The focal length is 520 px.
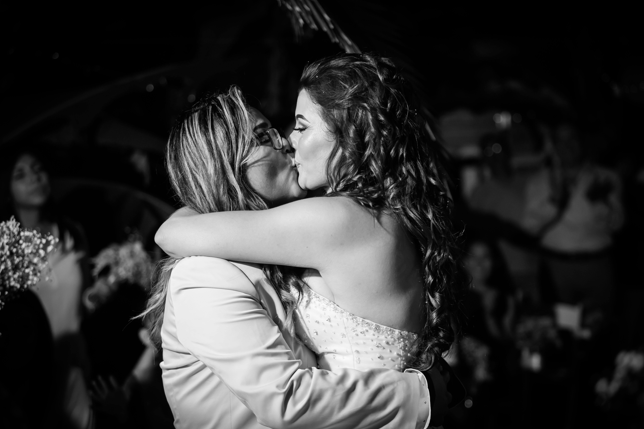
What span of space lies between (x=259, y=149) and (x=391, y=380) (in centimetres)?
80

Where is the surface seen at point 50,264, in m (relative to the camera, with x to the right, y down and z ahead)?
(-1.21, 0.22, 2.31)

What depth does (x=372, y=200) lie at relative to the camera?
59.4 inches

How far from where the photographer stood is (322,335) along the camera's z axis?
156 centimetres

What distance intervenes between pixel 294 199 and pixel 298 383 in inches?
28.6

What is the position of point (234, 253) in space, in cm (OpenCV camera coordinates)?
(-23, 10, 138)

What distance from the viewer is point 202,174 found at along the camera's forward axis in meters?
1.64

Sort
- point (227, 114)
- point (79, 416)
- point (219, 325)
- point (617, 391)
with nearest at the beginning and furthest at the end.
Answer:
point (219, 325) < point (227, 114) < point (79, 416) < point (617, 391)

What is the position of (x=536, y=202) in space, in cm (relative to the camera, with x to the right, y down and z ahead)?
(172, -9, 417)

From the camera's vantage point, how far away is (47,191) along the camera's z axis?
7.70 ft

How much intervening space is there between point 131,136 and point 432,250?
1.69 m

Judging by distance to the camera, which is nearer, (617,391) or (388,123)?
(388,123)

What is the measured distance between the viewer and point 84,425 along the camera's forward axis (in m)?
2.46

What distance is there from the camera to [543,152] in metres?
4.14

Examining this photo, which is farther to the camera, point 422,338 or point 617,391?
point 617,391

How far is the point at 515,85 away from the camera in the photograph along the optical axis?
4060mm

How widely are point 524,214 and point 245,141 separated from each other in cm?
318

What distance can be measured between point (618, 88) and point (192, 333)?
390 cm

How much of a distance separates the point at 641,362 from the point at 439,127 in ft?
8.18

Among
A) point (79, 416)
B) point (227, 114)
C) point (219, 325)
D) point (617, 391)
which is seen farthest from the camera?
point (617, 391)

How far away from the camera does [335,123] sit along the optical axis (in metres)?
1.53

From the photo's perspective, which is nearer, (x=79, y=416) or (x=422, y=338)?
(x=422, y=338)

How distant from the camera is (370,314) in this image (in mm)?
1551
